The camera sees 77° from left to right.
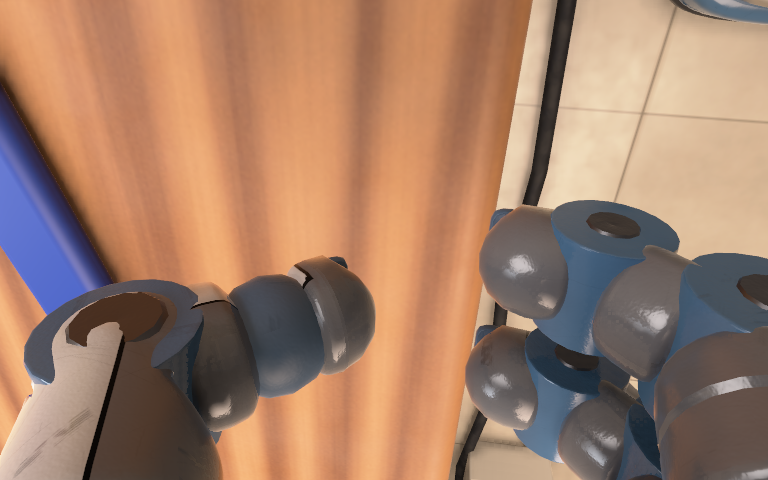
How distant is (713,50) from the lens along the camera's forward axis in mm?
791

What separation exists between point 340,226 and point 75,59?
0.342 ft

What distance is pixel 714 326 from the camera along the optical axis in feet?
0.209

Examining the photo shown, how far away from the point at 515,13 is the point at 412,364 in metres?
0.141

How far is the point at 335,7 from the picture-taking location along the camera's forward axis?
14.2 centimetres

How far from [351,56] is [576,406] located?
0.114 meters

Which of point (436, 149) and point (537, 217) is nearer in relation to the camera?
point (537, 217)

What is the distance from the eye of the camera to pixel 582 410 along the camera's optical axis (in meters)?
0.092

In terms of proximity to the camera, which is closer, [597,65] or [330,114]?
[330,114]

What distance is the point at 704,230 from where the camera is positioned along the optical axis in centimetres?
94.9

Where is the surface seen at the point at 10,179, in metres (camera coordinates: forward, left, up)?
(0.171, 0.133, 0.022)

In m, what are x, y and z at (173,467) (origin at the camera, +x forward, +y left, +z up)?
(0.060, 0.026, -0.028)

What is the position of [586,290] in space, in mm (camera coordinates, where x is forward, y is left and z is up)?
(81, -34, -9)

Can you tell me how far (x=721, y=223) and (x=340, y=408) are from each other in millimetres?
987

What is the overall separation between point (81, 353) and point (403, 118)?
11.4 cm

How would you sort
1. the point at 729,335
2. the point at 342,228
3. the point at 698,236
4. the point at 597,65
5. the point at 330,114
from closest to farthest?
the point at 729,335, the point at 330,114, the point at 342,228, the point at 597,65, the point at 698,236

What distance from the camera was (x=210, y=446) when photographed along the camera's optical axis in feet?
0.225

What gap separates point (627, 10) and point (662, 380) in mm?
887

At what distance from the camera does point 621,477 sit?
0.086 metres

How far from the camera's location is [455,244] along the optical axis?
0.177m

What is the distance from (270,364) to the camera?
85mm

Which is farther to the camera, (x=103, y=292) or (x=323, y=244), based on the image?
(x=323, y=244)

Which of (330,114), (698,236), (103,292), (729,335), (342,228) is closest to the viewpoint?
(729,335)
